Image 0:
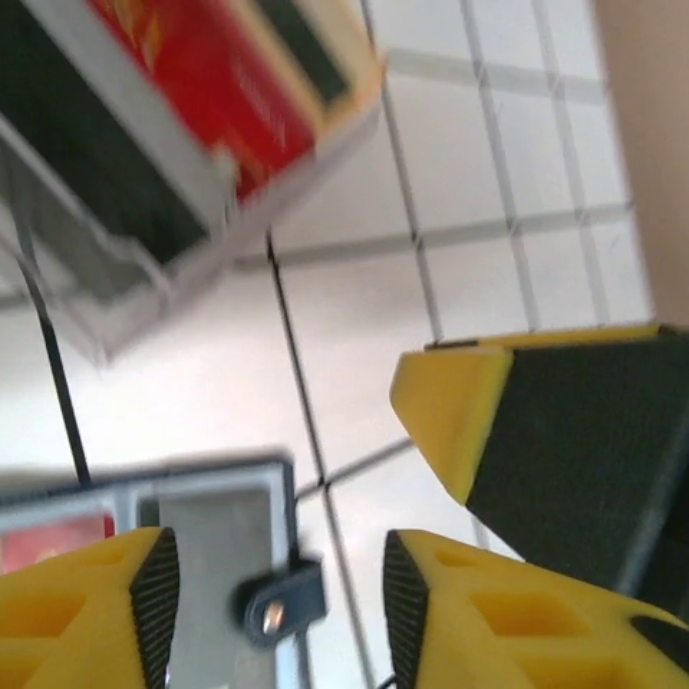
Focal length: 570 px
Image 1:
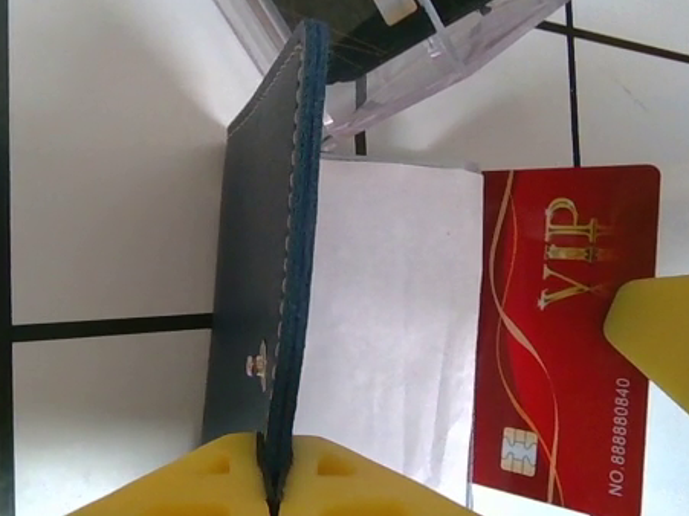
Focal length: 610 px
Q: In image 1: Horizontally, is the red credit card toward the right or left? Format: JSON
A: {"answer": "right"}
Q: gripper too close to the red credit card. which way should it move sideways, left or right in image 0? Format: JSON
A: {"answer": "right"}
